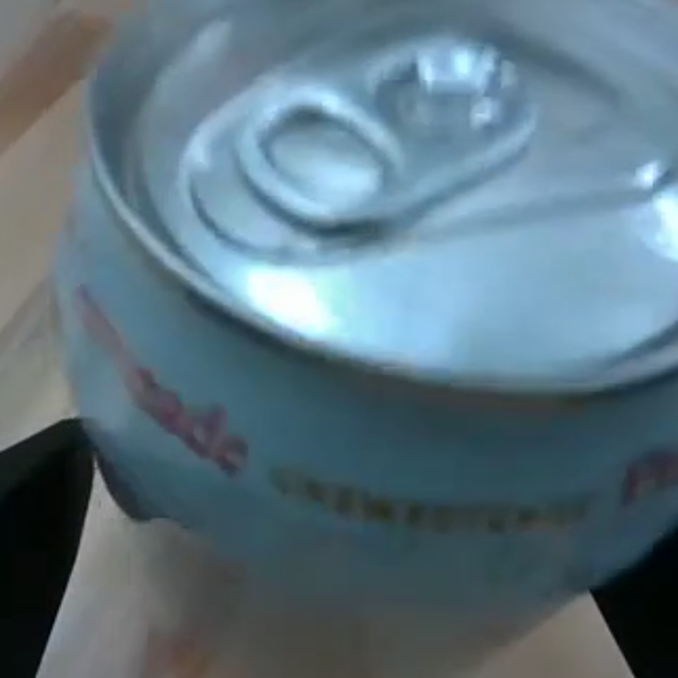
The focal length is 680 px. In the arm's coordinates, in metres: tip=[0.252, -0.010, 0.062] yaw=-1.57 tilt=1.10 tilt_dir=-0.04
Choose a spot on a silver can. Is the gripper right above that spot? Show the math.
Silver can: pixel (443, 241)
Going straight down, the gripper lands at: (318, 443)
Offset right in the image ≈ 0.007 m
Offset up in the image ≈ -0.002 m
Image right, in the arm's axes = (cos(yaw), sin(yaw)) = (cos(-1.57), sin(-1.57)) = (0.001, -1.000)
Image up, in the arm's axes = (-sin(yaw), cos(yaw)) = (1.000, 0.001)
Move = offset right × image right + offset up × image up = 0.007 × (0.001, -1.000) + (-0.002) × (1.000, 0.001) = (-0.002, -0.007) m
Goal = tip + move = (0.252, -0.010) + (-0.002, -0.007) = (0.250, -0.017) m
Distance to move = √((-0.002)² + (-0.007)²) = 0.007 m
Lined up (within 0.02 m)? 0.007 < 0.02, so yes
